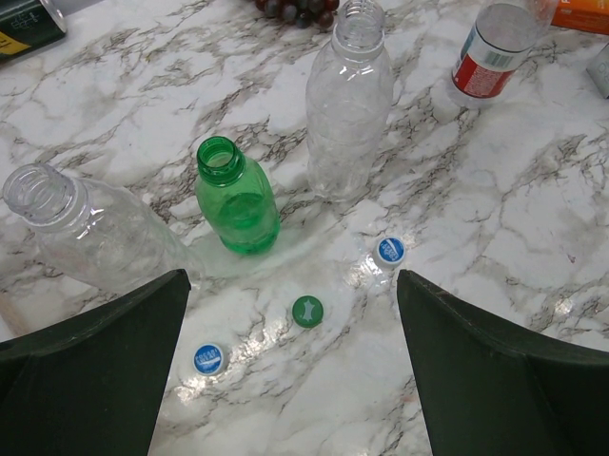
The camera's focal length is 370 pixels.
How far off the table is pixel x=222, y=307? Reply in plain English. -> Pixel x=222, y=307 is 0.0 cm above the table.
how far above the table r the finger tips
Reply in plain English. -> The tool tip's height over the table is 21.9 cm.
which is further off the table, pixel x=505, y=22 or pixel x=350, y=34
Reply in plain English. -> Of pixel x=505, y=22 and pixel x=350, y=34, pixel x=350, y=34 is higher.
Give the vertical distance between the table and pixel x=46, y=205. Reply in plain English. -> Measured up from the table, pixel x=46, y=205 is at 20.0 cm.
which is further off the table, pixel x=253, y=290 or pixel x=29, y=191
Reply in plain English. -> The one that's higher is pixel x=29, y=191.
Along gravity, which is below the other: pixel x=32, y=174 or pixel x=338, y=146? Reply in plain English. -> Of pixel x=32, y=174 and pixel x=338, y=146, pixel x=338, y=146 is lower.
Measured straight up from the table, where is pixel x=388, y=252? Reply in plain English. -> Relative to the table, the height of pixel x=388, y=252 is 1.5 cm.
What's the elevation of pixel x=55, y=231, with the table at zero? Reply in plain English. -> Relative to the table, the height of pixel x=55, y=231 is 18.5 cm.
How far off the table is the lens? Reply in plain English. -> The lens's height over the table is 36.6 cm.
